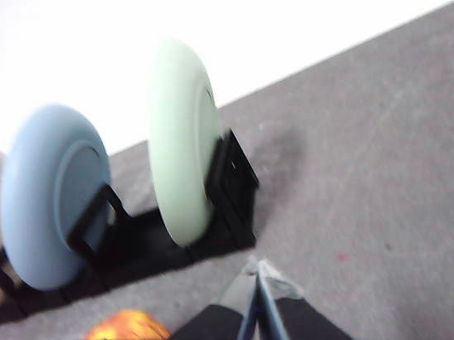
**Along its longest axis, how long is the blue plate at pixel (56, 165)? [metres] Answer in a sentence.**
End to end, the blue plate at pixel (56, 165) spans about 0.178 m.

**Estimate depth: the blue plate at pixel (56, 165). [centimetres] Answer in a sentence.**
From the lens, the blue plate at pixel (56, 165) is about 35.6 cm away.

